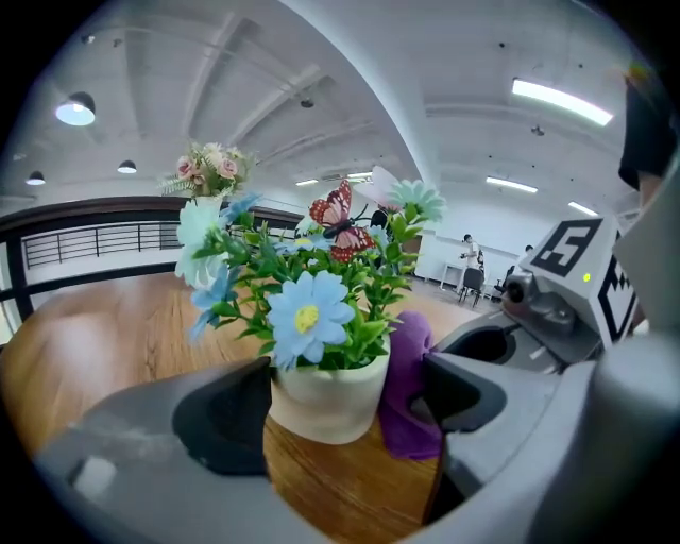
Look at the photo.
[INFO] the red butterfly seen at (338,219) vs the point at (224,181) nearer camera: the red butterfly seen at (338,219)
[INFO] sensor-to-point at (407,308) distance: 39 centimetres
[INFO] camera depth of the point at (401,390): 10 centimetres
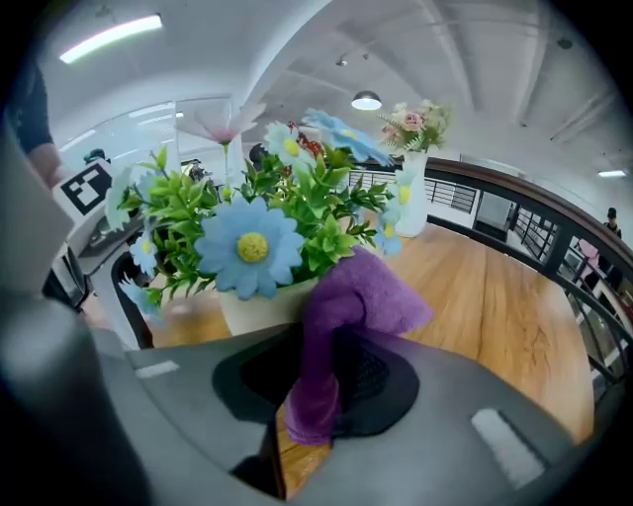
[INFO] the purple cloth seen at (346,317) vs the point at (212,326) nearer camera: the purple cloth seen at (346,317)
[INFO] sensor-to-point at (233,164) distance: 219 centimetres
[INFO] camera depth of the point at (389,328): 9 centimetres
